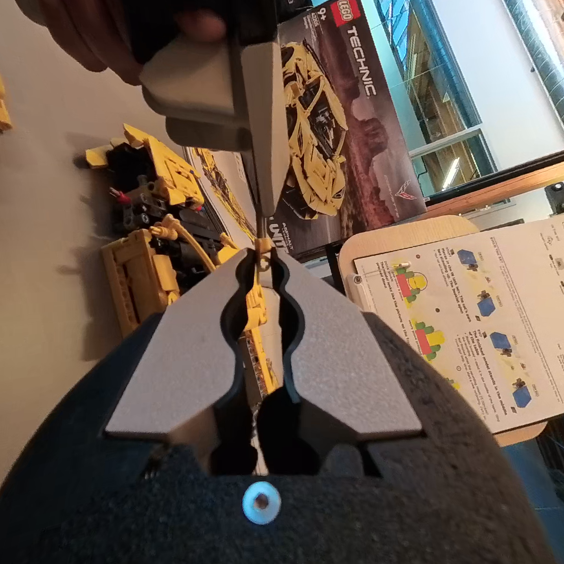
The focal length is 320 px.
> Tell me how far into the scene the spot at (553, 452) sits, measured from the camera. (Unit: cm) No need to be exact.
Its depth is about 369 centimetres.
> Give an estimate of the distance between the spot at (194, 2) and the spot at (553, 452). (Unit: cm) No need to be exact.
Somewhere around 512 centimetres.
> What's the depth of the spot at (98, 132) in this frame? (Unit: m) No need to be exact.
Around 0.23 metres.
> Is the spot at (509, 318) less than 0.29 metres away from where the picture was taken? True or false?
false
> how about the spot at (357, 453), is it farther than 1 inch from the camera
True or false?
true
